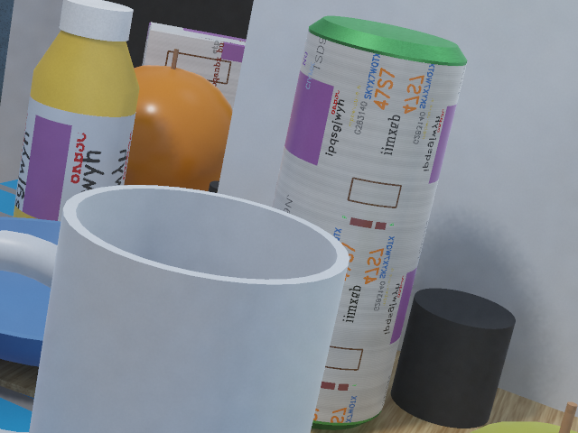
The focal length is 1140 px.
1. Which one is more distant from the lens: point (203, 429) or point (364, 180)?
point (364, 180)
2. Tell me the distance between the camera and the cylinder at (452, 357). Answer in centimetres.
40.4
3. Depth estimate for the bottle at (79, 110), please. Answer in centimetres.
48.2
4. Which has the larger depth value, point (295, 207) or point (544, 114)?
point (544, 114)
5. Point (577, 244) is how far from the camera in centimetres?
43.3
